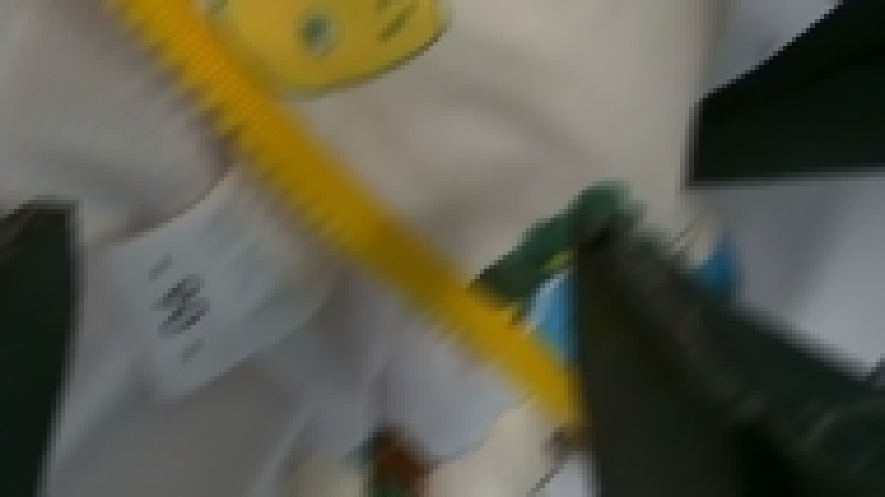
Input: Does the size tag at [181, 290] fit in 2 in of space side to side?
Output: yes
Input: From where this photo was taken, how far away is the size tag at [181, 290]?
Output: 6.4 in
